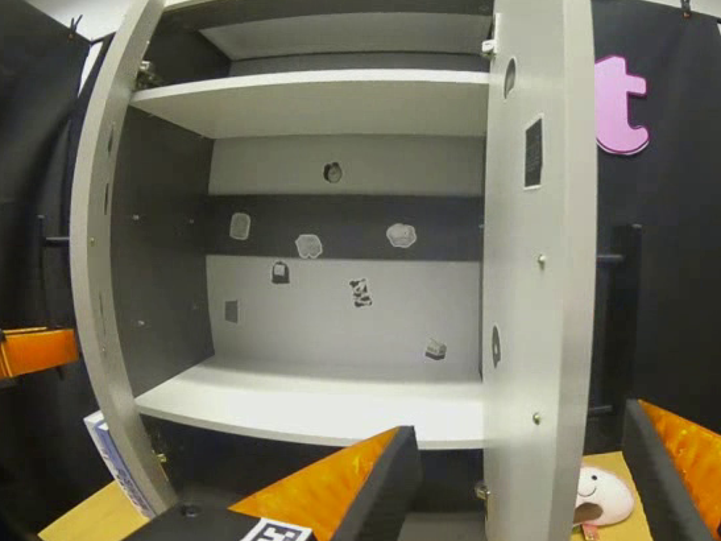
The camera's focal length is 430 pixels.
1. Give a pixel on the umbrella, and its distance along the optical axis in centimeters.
not in the image
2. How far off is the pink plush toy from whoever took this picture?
51.1 cm
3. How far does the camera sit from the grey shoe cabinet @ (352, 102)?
50.8 cm
